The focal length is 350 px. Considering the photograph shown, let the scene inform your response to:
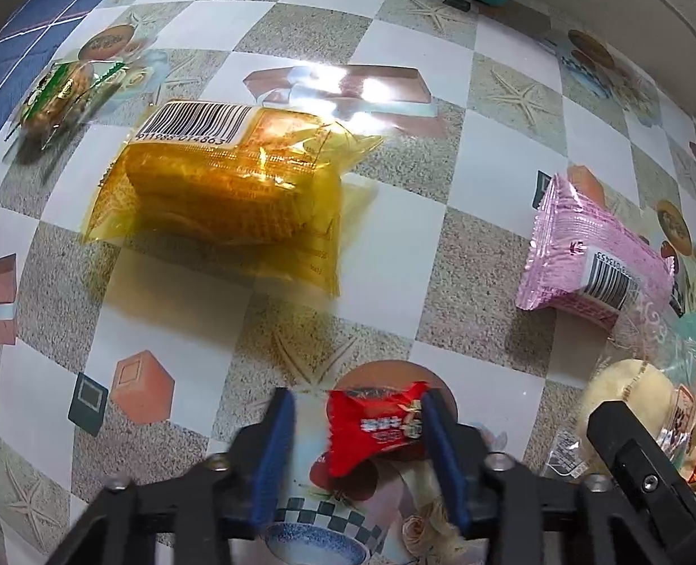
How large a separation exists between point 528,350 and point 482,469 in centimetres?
7.4

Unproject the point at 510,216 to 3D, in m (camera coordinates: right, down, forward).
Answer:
(0.069, -0.029, 0.135)

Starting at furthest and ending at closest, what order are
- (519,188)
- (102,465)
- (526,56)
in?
1. (526,56)
2. (519,188)
3. (102,465)

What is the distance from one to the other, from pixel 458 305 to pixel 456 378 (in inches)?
1.06

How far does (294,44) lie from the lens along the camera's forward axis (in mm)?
148

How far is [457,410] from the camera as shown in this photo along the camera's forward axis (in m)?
0.116

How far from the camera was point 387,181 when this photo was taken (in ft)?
0.434

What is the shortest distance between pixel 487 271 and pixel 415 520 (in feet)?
0.329

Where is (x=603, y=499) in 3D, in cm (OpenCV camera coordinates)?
(5.5, 4.5, 4.7)

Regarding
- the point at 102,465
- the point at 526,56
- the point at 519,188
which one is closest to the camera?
the point at 102,465

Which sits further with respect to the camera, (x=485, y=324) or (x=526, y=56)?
(x=526, y=56)

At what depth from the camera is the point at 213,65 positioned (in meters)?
0.141

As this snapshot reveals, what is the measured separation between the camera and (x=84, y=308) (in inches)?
4.38

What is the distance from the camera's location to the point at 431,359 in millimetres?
119

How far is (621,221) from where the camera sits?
143 mm

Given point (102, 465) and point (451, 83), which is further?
point (451, 83)

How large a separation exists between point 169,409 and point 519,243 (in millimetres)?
152

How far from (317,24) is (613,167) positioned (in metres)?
0.187

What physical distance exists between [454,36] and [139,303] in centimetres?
21.4

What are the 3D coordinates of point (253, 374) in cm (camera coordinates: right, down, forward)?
(-3.2, 3.1, 11.2)

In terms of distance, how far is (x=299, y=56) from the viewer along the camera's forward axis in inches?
5.72

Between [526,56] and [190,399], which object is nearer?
[190,399]

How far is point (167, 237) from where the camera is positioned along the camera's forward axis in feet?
0.388
